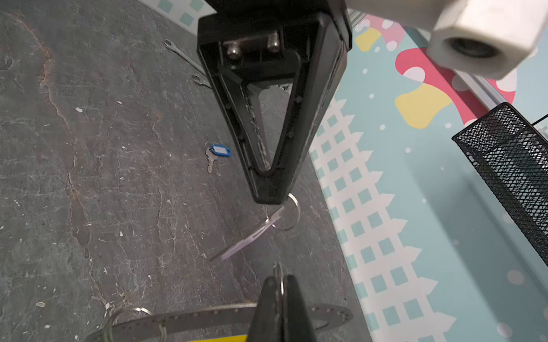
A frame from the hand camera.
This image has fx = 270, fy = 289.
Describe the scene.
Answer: A black gripper reaches over a dark grey, cracked-looking surface where a key with a blue tag and a metal wrench lie. To the right is a pale blue-green patterned area with a white picket fence design and red and yellow shapes. A black mesh container sits at the right edge.
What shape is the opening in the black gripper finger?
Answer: Roughly triangular
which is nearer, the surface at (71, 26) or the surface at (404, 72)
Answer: Between the surface at (404, 72) and the surface at (71, 26), the nearer to the camera turns out to be the surface at (71, 26).
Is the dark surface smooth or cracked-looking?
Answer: Cracked
